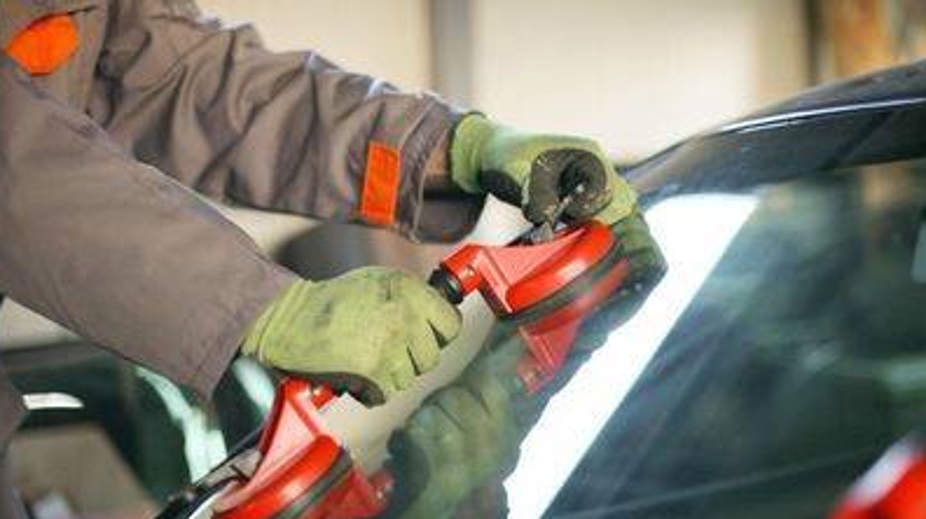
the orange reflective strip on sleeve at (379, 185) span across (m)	0.03
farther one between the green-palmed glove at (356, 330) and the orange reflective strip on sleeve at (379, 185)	orange reflective strip on sleeve
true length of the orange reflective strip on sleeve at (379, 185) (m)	0.07
